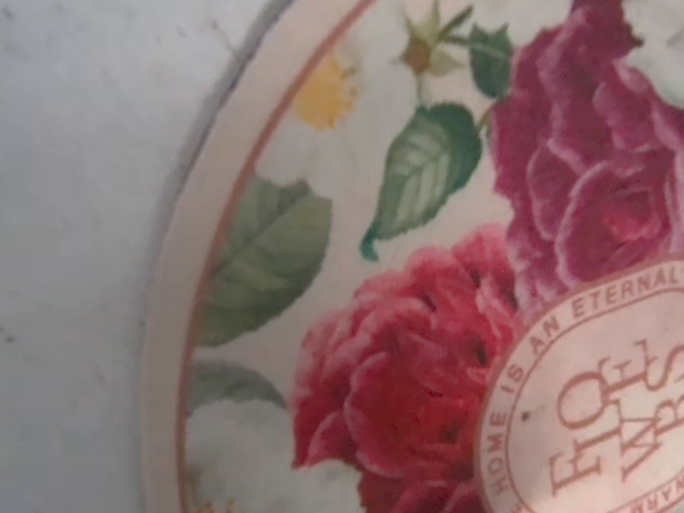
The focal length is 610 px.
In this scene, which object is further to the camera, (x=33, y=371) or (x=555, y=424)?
(x=555, y=424)

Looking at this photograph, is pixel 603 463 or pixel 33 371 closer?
pixel 33 371

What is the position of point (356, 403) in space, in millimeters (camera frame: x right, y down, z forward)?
(3, 23, 98)

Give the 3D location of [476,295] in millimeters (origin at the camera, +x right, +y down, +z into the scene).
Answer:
(23, 6, 101)

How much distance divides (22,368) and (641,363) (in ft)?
0.350

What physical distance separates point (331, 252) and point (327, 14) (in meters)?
0.031

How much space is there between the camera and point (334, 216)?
0.303ft

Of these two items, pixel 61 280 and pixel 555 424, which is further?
pixel 555 424

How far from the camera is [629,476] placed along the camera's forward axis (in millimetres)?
120

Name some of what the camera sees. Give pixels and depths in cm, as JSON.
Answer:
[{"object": "rose-print coaster", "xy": [556, 318], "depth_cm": 10.7}]

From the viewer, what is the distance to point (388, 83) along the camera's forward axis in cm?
9.2

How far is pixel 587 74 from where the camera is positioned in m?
0.101

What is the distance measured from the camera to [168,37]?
83mm

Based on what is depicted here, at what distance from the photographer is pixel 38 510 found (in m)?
0.087

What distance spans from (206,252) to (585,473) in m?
0.084

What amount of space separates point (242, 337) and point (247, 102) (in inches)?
1.22

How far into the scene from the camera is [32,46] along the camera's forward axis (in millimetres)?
79

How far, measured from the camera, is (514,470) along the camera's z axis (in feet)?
0.362
